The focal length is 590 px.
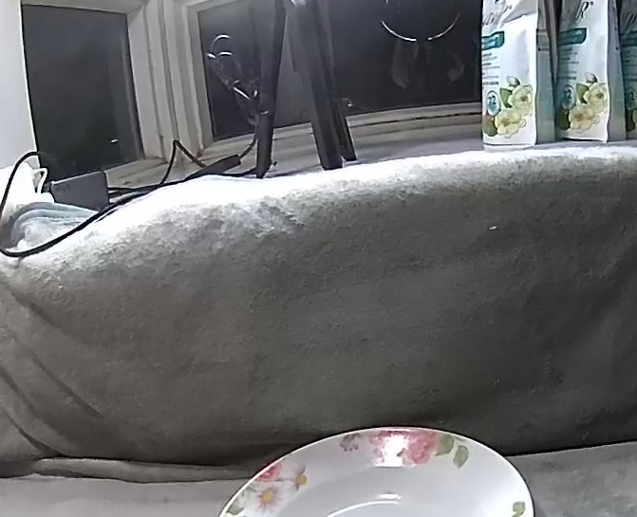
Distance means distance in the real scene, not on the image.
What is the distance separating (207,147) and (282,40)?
0.771 meters

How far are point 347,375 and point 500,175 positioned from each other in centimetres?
15.4

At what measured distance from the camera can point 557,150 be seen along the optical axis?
1.092ft

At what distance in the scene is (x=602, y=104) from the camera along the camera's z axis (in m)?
0.454

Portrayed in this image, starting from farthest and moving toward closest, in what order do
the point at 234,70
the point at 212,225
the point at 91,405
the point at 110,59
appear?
the point at 110,59
the point at 234,70
the point at 91,405
the point at 212,225

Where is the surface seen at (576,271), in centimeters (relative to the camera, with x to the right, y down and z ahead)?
(15.1, 0.5, 32.2)

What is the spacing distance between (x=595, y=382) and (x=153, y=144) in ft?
3.351

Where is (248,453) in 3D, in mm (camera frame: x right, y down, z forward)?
(-56, 139, 413)

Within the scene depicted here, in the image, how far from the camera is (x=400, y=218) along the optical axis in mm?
340

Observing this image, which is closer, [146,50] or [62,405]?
[62,405]

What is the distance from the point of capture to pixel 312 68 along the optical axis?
0.448 meters

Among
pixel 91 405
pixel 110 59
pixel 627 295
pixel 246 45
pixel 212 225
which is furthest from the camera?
pixel 246 45

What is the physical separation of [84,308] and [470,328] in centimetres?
26.7

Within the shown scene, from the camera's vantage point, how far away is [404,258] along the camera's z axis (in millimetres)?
342

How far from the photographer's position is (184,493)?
40.3 centimetres

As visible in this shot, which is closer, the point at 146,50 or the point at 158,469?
the point at 158,469

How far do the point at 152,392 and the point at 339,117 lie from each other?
0.250 m

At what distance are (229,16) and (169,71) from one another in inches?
6.31

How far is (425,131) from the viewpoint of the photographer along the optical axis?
1.089 metres

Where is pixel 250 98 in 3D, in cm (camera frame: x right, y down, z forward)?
(-6.1, -13.3, 47.4)

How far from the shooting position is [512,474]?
0.296 meters

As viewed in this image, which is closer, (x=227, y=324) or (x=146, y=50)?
(x=227, y=324)

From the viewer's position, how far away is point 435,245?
337 millimetres
